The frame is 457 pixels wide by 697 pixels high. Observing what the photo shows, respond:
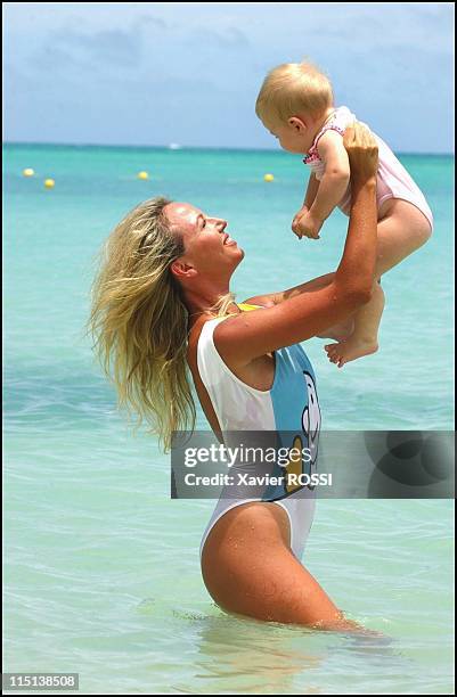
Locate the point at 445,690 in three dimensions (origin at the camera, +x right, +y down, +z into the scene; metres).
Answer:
(0.62, 0.98, 7.11)

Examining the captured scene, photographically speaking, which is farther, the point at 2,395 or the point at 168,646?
the point at 2,395

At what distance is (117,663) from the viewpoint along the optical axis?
24.4 feet

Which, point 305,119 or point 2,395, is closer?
point 305,119

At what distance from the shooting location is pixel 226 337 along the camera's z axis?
6.79m

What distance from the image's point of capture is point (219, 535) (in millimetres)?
6962

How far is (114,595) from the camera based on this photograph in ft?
29.3

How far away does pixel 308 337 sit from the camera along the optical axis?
670 centimetres

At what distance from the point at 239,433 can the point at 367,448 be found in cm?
659

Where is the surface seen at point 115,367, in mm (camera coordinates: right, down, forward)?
(-328, 55, 7260)

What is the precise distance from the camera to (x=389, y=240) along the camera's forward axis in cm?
684

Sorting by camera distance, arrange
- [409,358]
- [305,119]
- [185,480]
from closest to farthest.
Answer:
[305,119] → [185,480] → [409,358]

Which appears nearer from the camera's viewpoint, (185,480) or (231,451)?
(231,451)

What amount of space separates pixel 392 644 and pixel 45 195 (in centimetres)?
5610

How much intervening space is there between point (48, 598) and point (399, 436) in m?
5.54

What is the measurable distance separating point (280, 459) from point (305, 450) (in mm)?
119

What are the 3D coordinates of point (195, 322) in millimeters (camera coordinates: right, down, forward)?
(-94, -73, 7123)

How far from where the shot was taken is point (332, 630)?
6980mm

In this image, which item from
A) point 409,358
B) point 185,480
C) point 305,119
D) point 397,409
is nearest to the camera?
point 305,119

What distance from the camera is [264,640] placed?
23.4 ft

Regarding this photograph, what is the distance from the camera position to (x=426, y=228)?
6.94m

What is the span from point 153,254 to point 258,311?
431 millimetres

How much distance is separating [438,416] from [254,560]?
8.56 meters
